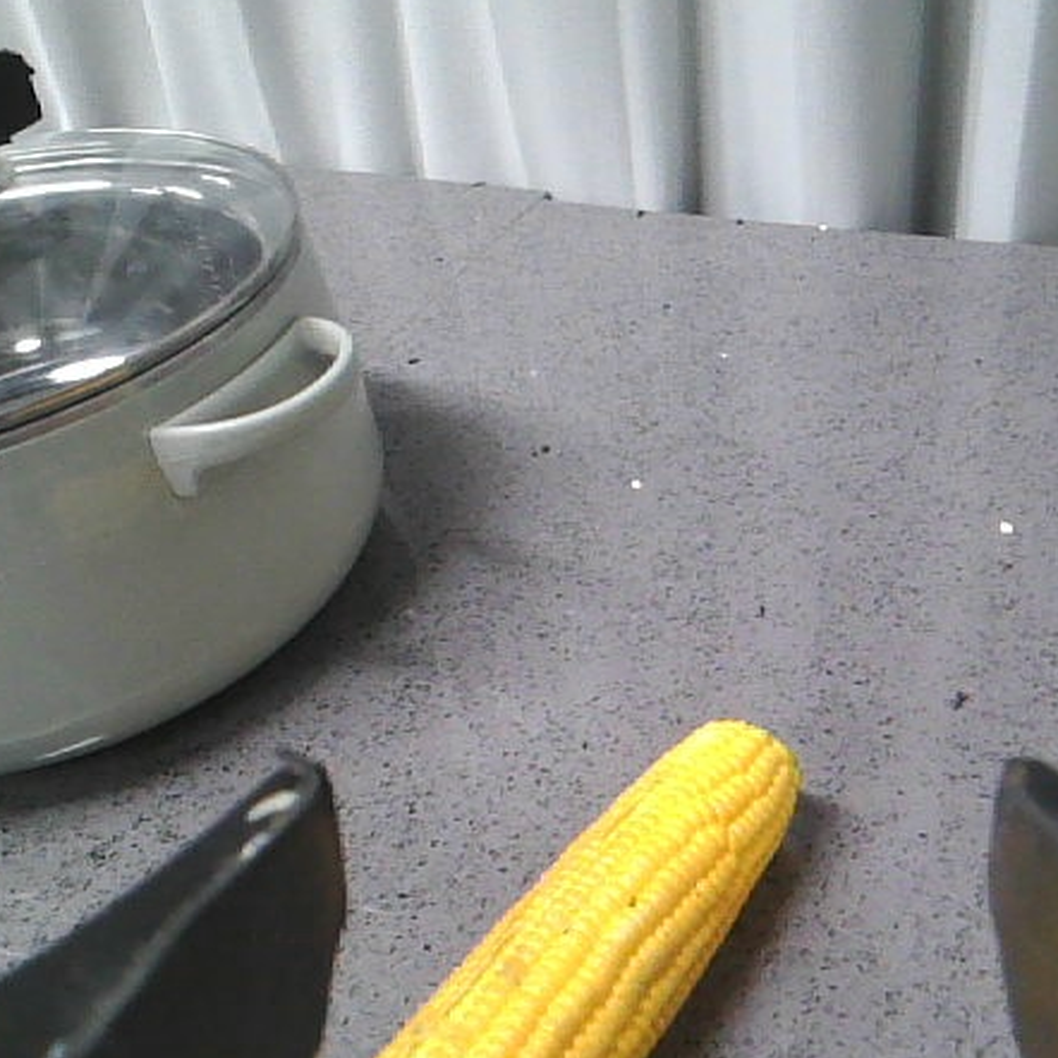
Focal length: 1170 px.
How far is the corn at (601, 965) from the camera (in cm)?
28.6
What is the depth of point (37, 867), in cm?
37.2
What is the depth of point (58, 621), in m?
0.35
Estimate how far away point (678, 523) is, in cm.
47.8
